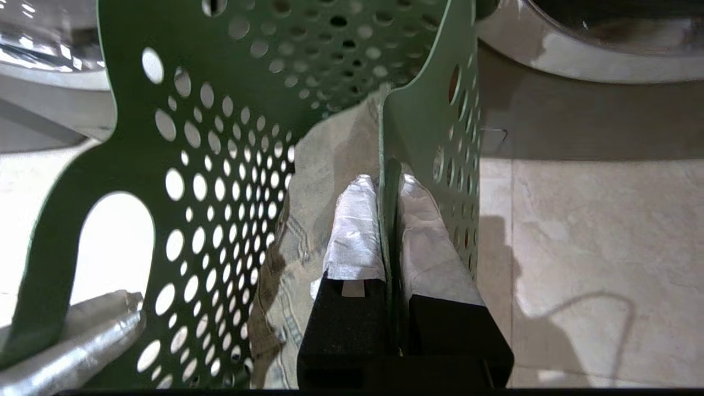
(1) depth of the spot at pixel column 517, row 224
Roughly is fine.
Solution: Approx. 0.73 m.
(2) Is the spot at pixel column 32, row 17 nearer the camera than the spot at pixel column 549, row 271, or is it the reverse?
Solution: The spot at pixel column 32, row 17.
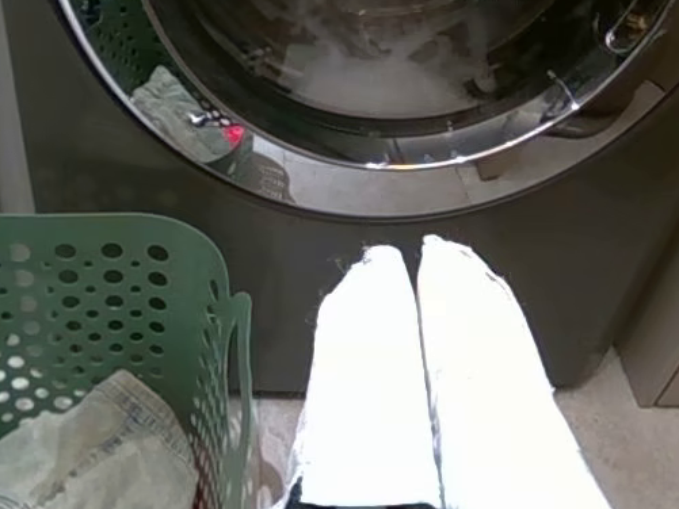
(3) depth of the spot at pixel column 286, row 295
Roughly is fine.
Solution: Approx. 0.94 m.
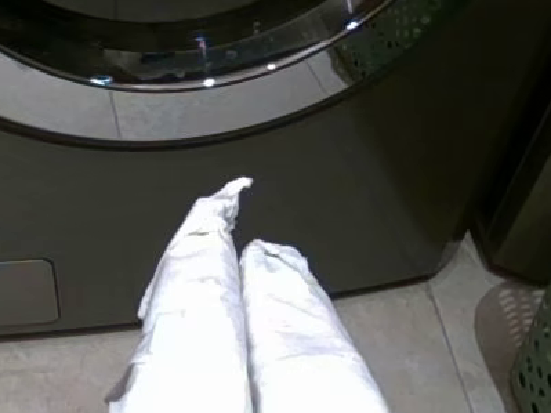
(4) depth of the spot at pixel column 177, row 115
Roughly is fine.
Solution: Approx. 0.77 m.
